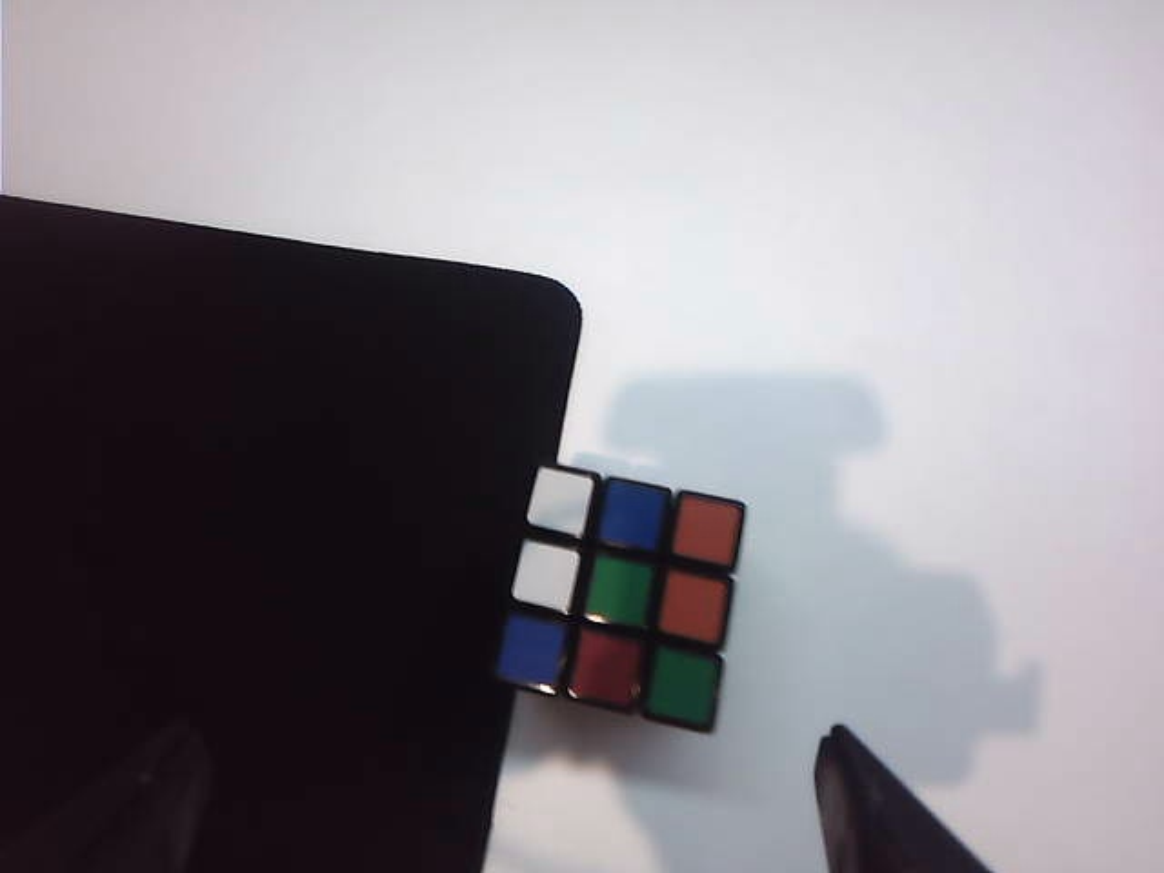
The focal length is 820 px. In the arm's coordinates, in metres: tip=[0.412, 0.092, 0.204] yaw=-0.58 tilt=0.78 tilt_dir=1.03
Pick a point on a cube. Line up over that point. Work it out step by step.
Cube: at (621, 592)
Going straight down, the gripper lands at: (578, 689)
Gap right in the picture ~ 0.011 m
Gap up in the picture ~ 0.024 m
Picture right, in the arm's axes = (cos(yaw), sin(yaw)) = (cos(-0.58), sin(-0.58)) = (0.836, -0.548)
Picture up, in the arm's axes = (-sin(yaw), cos(yaw)) = (0.548, 0.836)
Move = gap right * picture right + gap up * picture up = 0.011 * (0.836, -0.548) + 0.024 * (0.548, 0.836) = (0.022, 0.014) m
Target = tip + move = (0.412, 0.092) + (0.022, 0.014) = (0.434, 0.106) m
Distance to move = sqrt(0.022**2 + 0.014**2) = 0.026 m
Lined up already (within 0.02 m)? 0.026 >= 0.02, so no
